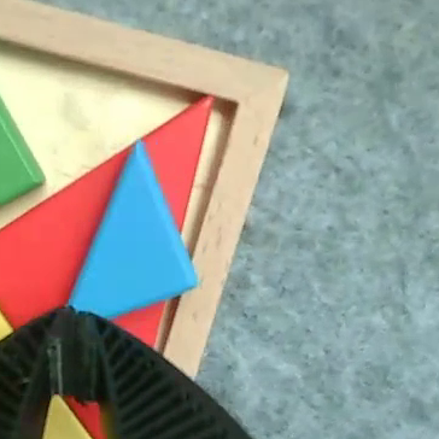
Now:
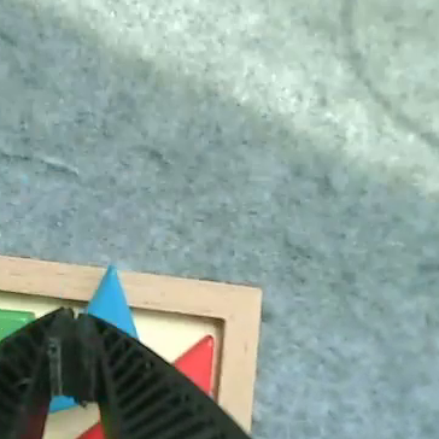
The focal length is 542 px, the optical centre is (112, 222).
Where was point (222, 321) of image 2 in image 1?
[235, 104]
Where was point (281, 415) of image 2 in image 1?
[276, 223]
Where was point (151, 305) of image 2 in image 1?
[152, 75]
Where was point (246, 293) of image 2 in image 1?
[269, 74]
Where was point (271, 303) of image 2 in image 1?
[295, 94]
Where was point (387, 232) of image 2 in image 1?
out of view
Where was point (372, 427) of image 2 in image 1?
[372, 248]
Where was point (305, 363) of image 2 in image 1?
[316, 171]
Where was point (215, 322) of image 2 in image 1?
[226, 103]
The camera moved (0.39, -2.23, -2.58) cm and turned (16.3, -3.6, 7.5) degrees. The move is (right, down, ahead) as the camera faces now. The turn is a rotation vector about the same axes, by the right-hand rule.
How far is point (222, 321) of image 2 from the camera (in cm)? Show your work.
In image 1: (235, 104)
Lens distortion: small
With the camera's turn undone = (235, 104) rotated by (-16.3, 3.6, -7.5) degrees = (262, 242)
Disparity in y = 242 − 321 = -79 px
Pixels from centre = 242 − 222 = 20 px
Depth = (focal length × move down − pixels from centre × move ahead) / disparity = (542 × (-2.23) − 20 × (-2.58)) / (-79) = (-1208.66 − (-51.6)) / (-79) = -1157.06 / (-79) = 14.6 cm
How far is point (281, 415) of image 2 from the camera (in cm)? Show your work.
In image 1: (276, 223)
Lens distortion: small
With the camera's turn undone = (276, 223) rotated by (-16.3, 3.6, -7.5) degrees = (330, 357)
Disparity in y = 357 − 415 = -58 px
Pixels from centre = 357 − 222 = 135 px
Depth = (focal length × move down − pixels from centre × move ahead) / disparity = (542 × (-2.23) − 135 × (-2.58)) / (-58) = (-1208.66 − (-348.3)) / (-58) = -860.36 / (-58) = 14.8 cm
